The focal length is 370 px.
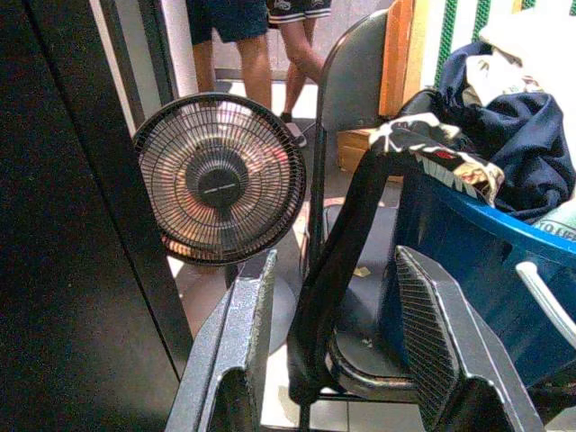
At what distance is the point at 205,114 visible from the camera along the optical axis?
62.7 cm

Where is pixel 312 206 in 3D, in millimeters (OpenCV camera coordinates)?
(33, -14, 615)

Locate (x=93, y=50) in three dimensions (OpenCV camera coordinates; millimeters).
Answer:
(-220, -181, 403)

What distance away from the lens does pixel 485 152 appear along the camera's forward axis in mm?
349

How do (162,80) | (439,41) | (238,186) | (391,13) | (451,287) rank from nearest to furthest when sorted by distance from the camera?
(451,287) < (439,41) < (391,13) < (238,186) < (162,80)

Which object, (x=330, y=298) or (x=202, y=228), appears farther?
(x=202, y=228)

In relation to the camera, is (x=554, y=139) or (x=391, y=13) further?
(x=391, y=13)

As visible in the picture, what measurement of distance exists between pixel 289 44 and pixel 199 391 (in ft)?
4.578

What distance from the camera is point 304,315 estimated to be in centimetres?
57.4

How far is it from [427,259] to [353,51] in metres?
0.517

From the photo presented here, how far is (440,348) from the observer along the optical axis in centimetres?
7.5

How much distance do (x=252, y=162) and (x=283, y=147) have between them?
0.208ft

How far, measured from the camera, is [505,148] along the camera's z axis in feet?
1.017

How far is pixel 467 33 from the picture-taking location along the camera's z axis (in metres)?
0.448

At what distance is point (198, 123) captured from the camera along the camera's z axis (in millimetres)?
630

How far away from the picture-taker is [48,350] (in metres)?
0.361

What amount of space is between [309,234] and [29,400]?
0.435 metres

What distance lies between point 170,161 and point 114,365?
1.105 ft

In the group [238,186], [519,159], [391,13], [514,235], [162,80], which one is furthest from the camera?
[162,80]

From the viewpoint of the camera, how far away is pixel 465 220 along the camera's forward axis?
29.2cm

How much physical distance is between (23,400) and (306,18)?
1.312 meters

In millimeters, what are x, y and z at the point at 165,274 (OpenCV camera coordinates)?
(-226, 105, 650)

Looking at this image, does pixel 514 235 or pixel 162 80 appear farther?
pixel 162 80
